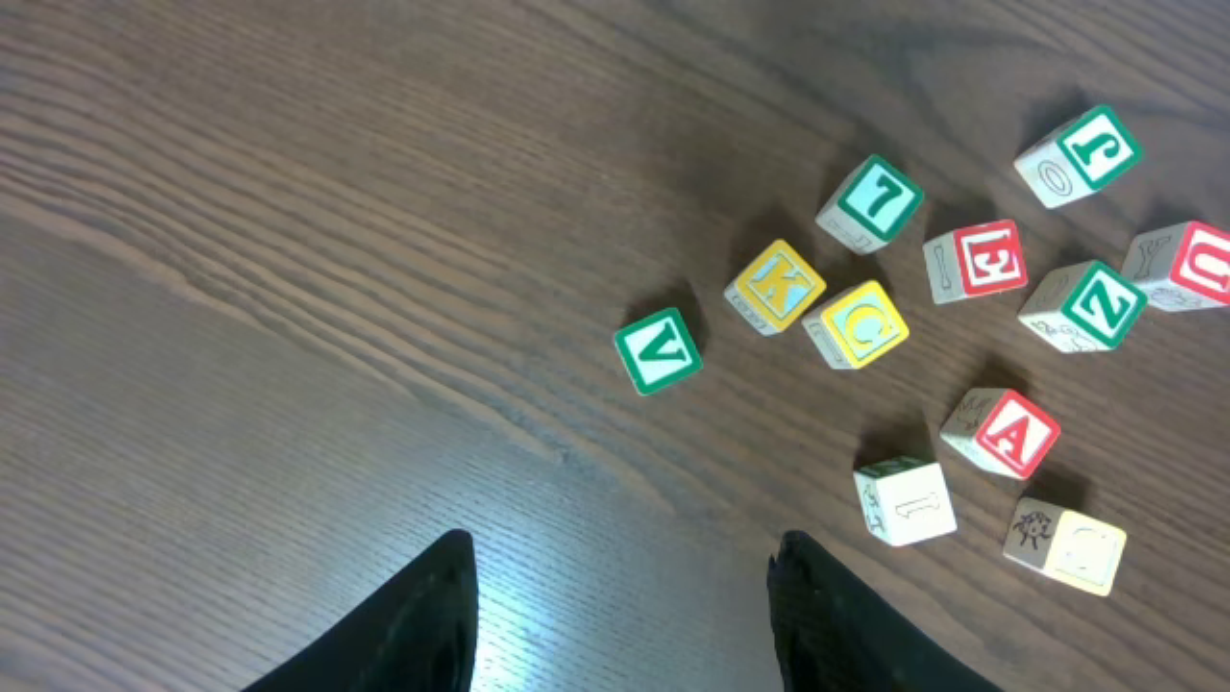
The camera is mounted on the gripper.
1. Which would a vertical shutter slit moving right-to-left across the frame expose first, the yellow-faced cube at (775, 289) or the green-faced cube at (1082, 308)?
The green-faced cube
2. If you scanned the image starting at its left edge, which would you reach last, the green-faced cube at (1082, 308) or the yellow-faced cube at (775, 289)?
The green-faced cube
